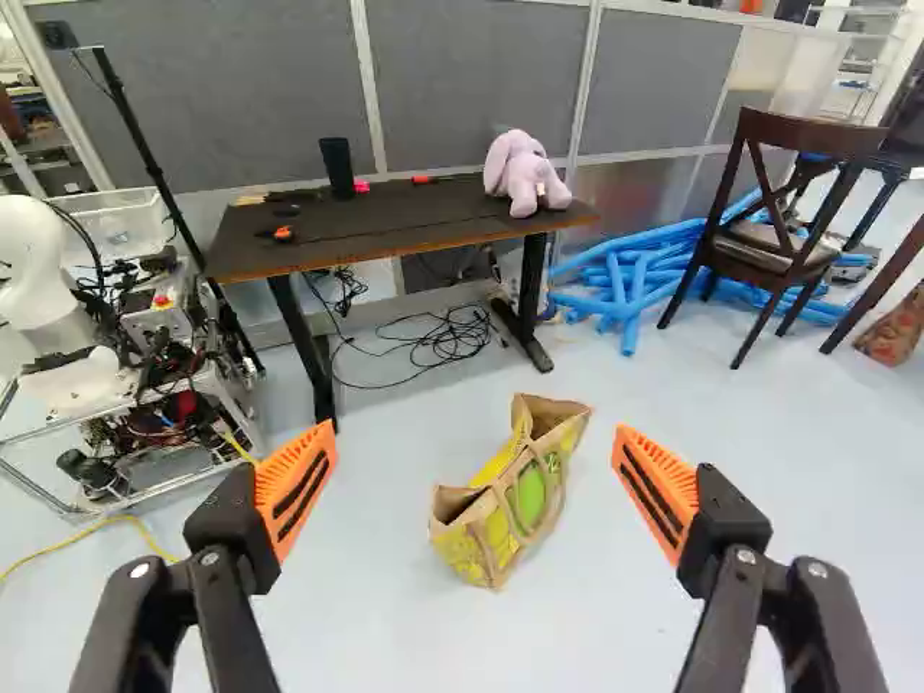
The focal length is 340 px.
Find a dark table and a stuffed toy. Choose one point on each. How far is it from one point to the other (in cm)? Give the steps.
Dark table: pixel (383, 233), depth ≈ 91.4 cm
Stuffed toy: pixel (523, 175), depth ≈ 98.3 cm
Offset across the image ≈ 42.8 cm
Depth offset = 98.3 - 91.4 = 6.9 cm
Distance = √(offset across the image² + depth offset²) = √(42.8² + 6.9²) = 43.4 cm
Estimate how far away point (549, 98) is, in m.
1.326
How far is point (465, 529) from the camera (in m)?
0.744
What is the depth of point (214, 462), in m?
1.011
